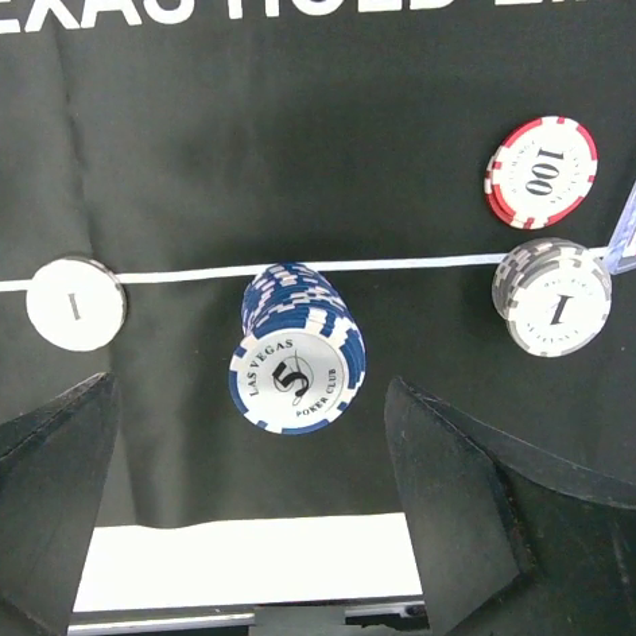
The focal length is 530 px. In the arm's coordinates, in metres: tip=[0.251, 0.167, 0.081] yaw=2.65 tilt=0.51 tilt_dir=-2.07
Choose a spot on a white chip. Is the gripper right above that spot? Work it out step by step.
White chip: pixel (74, 297)
Where the gripper would land: (252, 370)
Gap right in the image ≈ -0.073 m
Gap up in the image ≈ 0.003 m
Image right, in the arm's axes = (cos(yaw), sin(yaw)) = (cos(2.65), sin(2.65)) = (-0.882, 0.472)
Image up, in the arm's axes = (-sin(yaw), cos(yaw)) = (-0.472, -0.882)
Move = gap right × image right + gap up × image up = -0.073 × (-0.882, 0.472) + 0.003 × (-0.472, -0.882) = (0.063, -0.037) m
New position = tip + move = (0.251, 0.167) + (0.063, -0.037) = (0.314, 0.130) m
Distance to move = √(0.063² + (-0.037)²) = 0.073 m
Lined up (within 0.02 m)? 0.073 ≥ 0.02, so no
